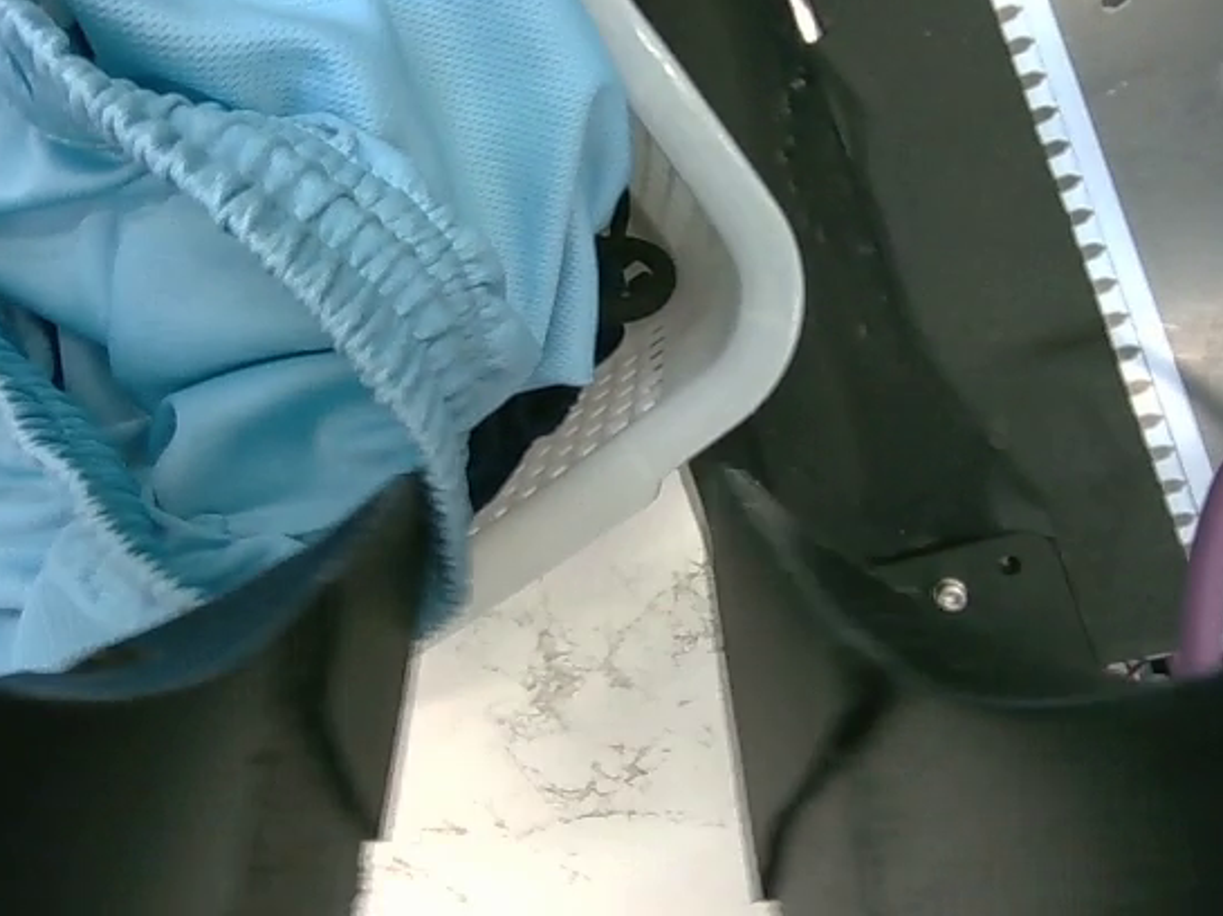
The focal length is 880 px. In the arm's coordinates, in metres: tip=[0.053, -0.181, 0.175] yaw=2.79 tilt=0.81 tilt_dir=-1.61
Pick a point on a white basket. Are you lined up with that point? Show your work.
White basket: pixel (690, 371)
Where the gripper would land, going straight down: (652, 426)
Gap right in the picture ~ 0.007 m
Gap up in the picture ~ 0.012 m
Picture right, in the arm's axes = (cos(yaw), sin(yaw)) = (cos(2.79), sin(2.79)) = (-0.939, 0.344)
Picture up, in the arm's axes = (-sin(yaw), cos(yaw)) = (-0.344, -0.939)
Move = gap right * picture right + gap up * picture up = 0.007 * (-0.939, 0.344) + 0.012 * (-0.344, -0.939) = (-0.011, -0.009) m
New position = tip + move = (0.053, -0.181) + (-0.011, -0.009) = (0.042, -0.190) m
Length of the move = sqrt((-0.011)**2 + (-0.009)**2) = 0.014 m
Lined up (within 0.02 m)? 0.014 < 0.02, so yes
